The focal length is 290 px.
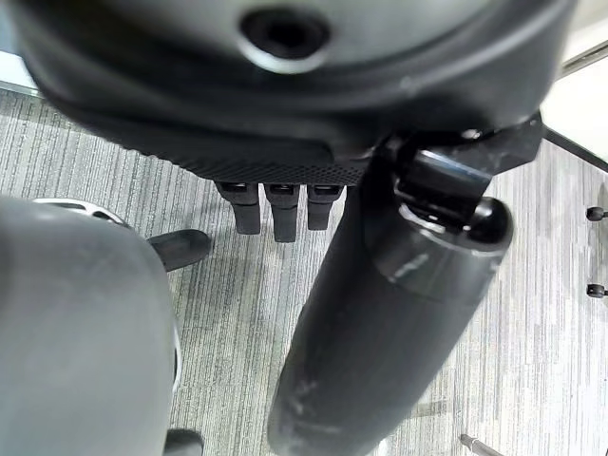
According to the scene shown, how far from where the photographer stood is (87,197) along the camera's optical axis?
1.746ft

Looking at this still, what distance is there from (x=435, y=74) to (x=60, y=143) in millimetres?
696

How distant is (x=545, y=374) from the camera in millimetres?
1038

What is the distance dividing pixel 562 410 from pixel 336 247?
1.503 meters

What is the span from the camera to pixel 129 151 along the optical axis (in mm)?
561

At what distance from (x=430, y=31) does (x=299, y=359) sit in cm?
8.2

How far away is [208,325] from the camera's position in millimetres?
603

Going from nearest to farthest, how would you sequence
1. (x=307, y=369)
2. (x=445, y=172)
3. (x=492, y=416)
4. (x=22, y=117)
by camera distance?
1. (x=445, y=172)
2. (x=307, y=369)
3. (x=22, y=117)
4. (x=492, y=416)

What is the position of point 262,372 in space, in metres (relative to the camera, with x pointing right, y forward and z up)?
(-0.123, 0.642, -0.300)

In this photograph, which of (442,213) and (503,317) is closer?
(442,213)

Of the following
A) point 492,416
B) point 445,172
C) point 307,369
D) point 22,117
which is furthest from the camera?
point 492,416

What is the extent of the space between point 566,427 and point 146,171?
5.342 feet

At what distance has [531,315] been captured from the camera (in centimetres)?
101.3

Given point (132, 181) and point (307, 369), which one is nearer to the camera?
point (307, 369)

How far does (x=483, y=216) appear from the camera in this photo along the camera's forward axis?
0.208ft

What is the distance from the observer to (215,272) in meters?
0.613

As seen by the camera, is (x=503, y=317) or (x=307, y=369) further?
(x=503, y=317)

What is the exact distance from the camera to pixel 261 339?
0.645m

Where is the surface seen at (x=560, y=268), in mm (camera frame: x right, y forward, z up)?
(934, 1105, -114)

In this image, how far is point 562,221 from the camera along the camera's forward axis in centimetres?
112.6

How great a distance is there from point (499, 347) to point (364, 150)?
1108 millimetres

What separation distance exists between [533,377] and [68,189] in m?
1.426

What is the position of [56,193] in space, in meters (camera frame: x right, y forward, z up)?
(-0.469, 0.514, 0.081)
